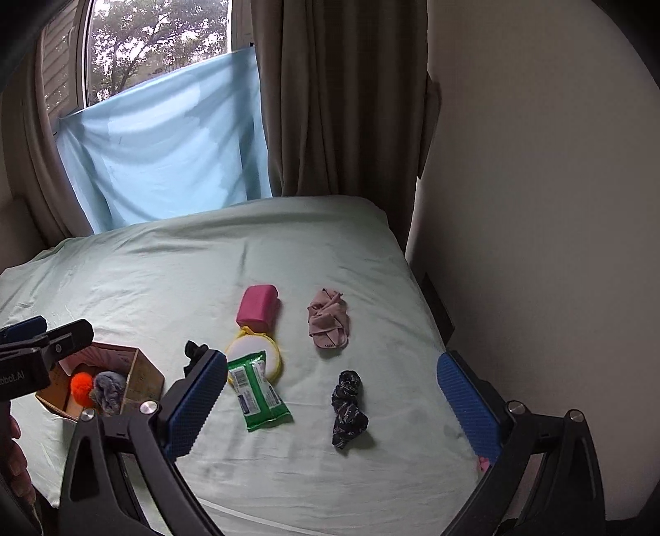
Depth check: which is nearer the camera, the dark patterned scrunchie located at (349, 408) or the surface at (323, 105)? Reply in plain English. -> The dark patterned scrunchie located at (349, 408) is nearer.
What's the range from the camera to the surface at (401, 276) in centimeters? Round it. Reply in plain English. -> Roughly 54cm from the viewpoint.
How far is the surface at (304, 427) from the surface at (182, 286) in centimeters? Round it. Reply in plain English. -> Roughly 43cm in a straight line.
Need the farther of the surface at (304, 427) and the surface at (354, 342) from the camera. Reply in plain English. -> The surface at (354, 342) is the more distant one.
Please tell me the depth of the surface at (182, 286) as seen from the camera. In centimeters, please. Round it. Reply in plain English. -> 54cm.
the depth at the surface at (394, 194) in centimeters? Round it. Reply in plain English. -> It's roughly 83cm from the lens.
